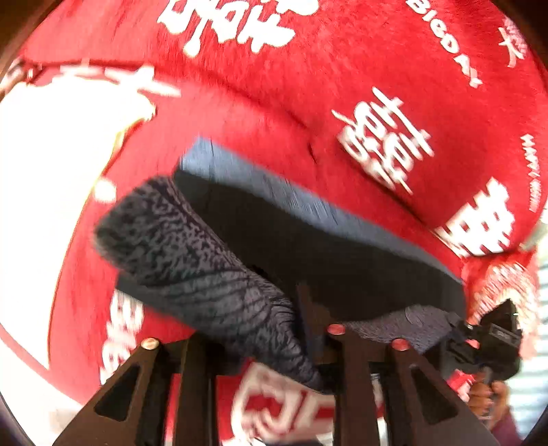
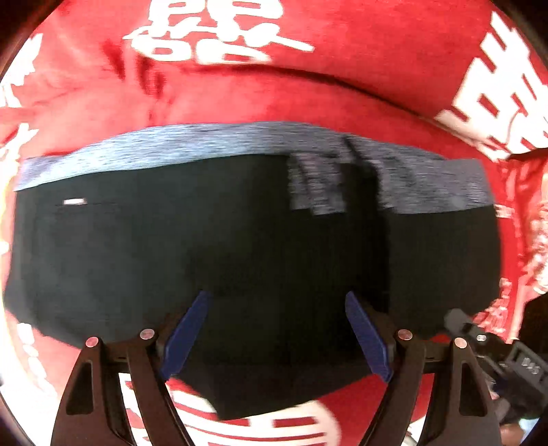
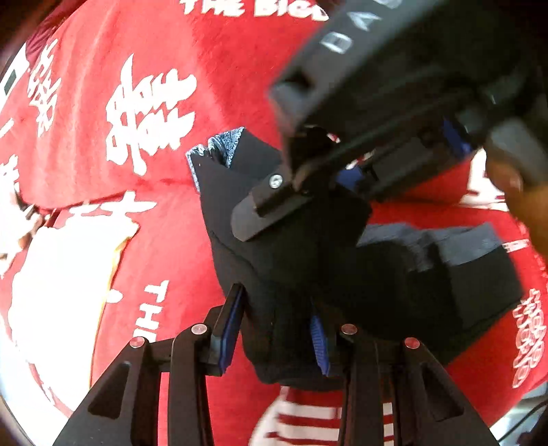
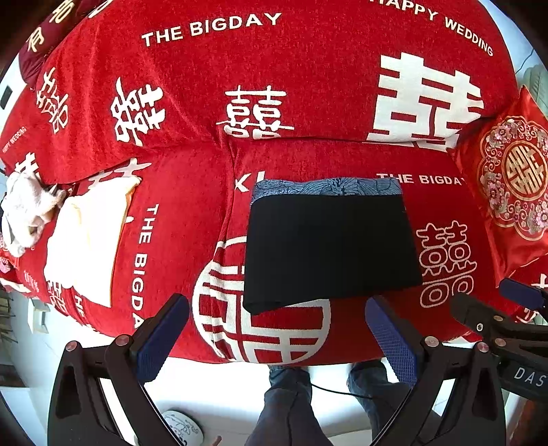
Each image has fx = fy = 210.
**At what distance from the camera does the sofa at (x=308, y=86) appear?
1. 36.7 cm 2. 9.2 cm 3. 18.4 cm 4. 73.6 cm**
1

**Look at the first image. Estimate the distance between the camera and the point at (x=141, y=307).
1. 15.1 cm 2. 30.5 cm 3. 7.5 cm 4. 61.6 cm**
1

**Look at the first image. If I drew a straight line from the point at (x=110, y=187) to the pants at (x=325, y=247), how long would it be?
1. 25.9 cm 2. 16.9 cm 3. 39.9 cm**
1

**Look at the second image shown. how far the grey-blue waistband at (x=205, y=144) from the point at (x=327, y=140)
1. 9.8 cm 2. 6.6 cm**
1

